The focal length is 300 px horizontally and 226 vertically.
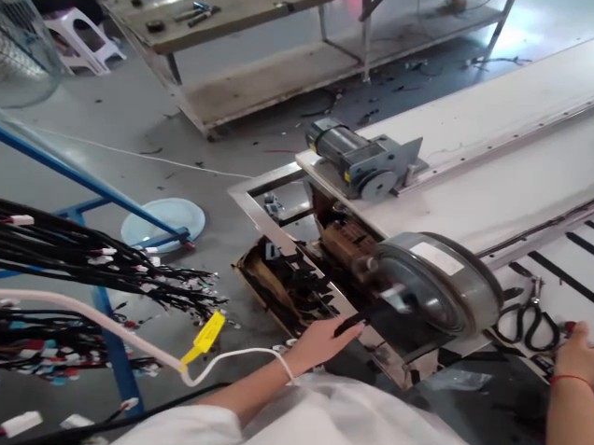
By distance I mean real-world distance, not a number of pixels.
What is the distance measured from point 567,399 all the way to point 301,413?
35.5 centimetres

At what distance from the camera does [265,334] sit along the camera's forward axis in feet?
4.223

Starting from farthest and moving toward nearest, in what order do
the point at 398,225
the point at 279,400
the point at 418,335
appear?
the point at 418,335
the point at 398,225
the point at 279,400

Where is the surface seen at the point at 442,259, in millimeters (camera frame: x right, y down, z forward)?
(181, 59, 345)

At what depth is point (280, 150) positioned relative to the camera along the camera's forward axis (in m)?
2.114

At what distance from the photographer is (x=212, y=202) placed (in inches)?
74.86

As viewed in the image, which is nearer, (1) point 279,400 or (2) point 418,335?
(1) point 279,400

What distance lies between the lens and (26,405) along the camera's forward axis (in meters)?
1.485

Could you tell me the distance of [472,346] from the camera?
1.491 feet

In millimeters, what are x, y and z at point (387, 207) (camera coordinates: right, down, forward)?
(200, -41, 651)

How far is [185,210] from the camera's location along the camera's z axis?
6.247ft

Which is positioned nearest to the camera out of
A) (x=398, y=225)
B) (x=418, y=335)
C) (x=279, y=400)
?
(x=279, y=400)

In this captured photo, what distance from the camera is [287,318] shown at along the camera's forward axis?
3.107ft

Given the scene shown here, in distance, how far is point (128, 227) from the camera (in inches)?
76.97

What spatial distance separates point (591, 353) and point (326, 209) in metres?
0.697

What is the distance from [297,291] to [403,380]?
2.217ft

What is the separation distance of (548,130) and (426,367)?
768 mm

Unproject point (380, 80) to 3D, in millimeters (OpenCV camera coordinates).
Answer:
(604, -1298, 2312)

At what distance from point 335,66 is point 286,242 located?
2.142 meters

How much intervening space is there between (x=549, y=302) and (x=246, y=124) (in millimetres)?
2197

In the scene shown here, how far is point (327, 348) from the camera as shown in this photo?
1.282 feet
